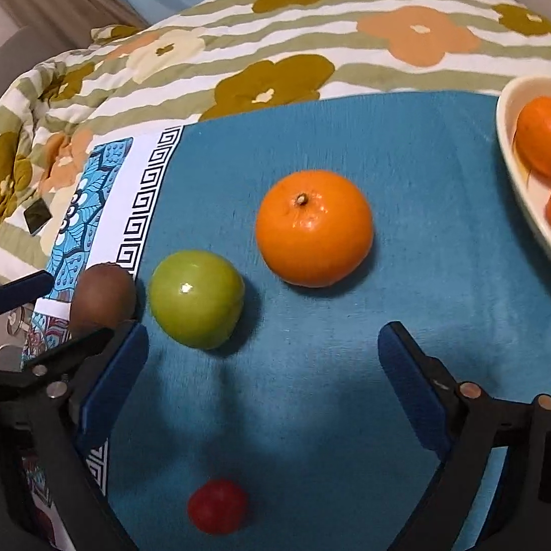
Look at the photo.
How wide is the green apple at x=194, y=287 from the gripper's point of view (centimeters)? 4.8 cm
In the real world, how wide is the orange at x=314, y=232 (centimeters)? 5.7 cm
